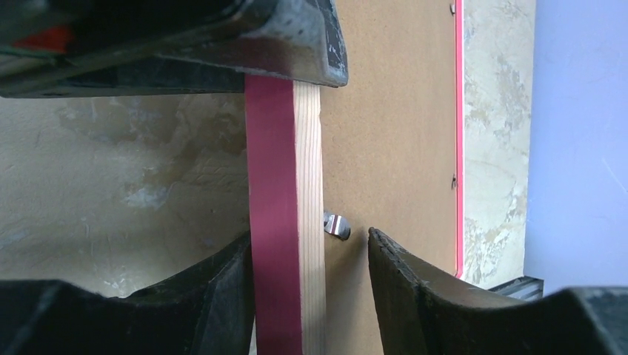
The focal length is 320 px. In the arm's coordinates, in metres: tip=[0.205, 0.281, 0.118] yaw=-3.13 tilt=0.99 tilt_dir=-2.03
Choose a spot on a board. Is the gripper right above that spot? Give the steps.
Board: at (392, 126)
Spot straight below the gripper: (315, 238)
Error right in the image ≈ 0.060 m
Error up in the image ≈ 0.060 m
Image right, in the arm's axes = (cos(yaw), sin(yaw)) = (cos(-3.13), sin(-3.13)) = (-1.000, -0.012)
Image up, in the arm's axes = (-sin(yaw), cos(yaw)) = (0.012, -1.000)
Move = error right × image right + error up × image up = 0.060 × (-1.000, -0.012) + 0.060 × (0.012, -1.000) = (-0.059, -0.061) m
Goal = tip + move = (0.205, 0.281) + (-0.059, -0.061) = (0.146, 0.220) m
Distance to move = √((-0.059)² + (-0.061)²) = 0.085 m
Lined up (within 0.02 m)? 0.085 ≥ 0.02, so no
